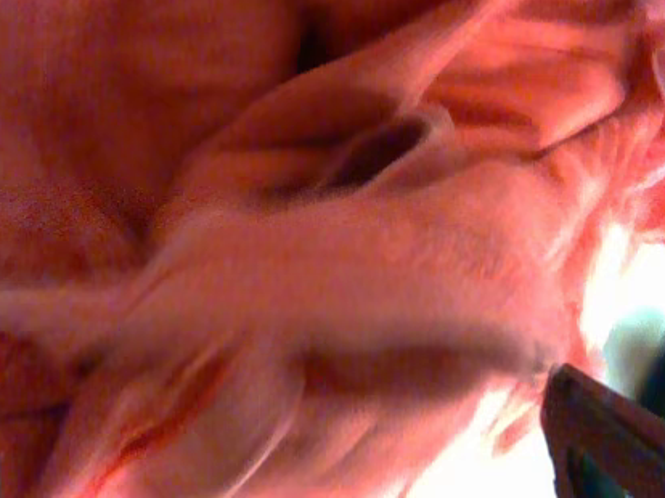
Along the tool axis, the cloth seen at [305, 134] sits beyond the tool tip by 3.5 centimeters.
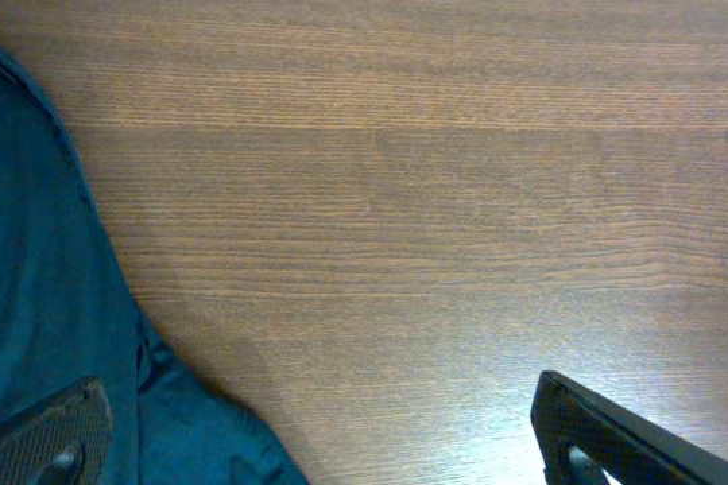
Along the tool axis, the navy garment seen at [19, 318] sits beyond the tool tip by 11.5 centimeters.
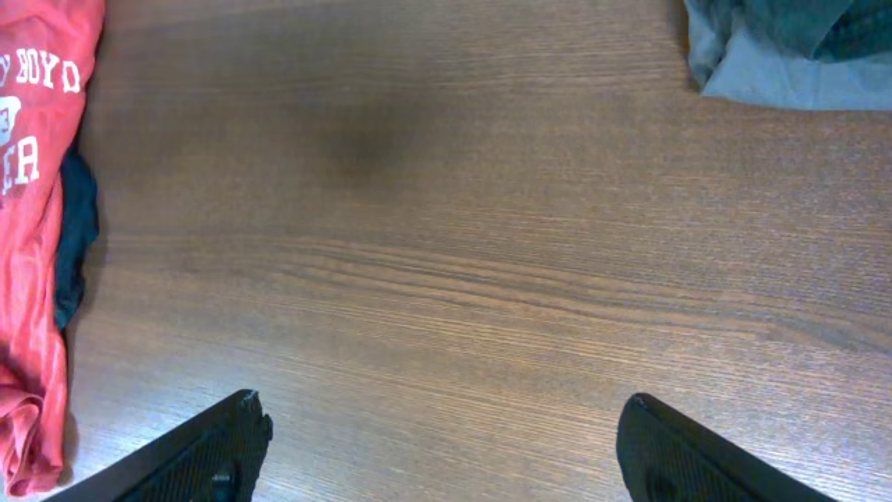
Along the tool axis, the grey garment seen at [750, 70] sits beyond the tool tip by 23.8 centimeters.
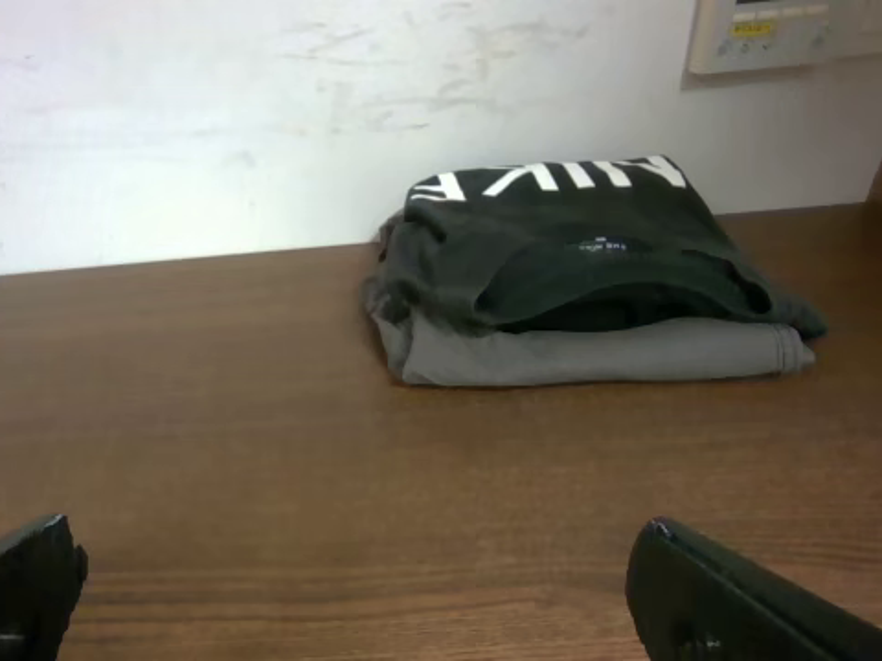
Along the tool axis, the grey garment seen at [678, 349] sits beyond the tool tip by 26.6 centimeters.
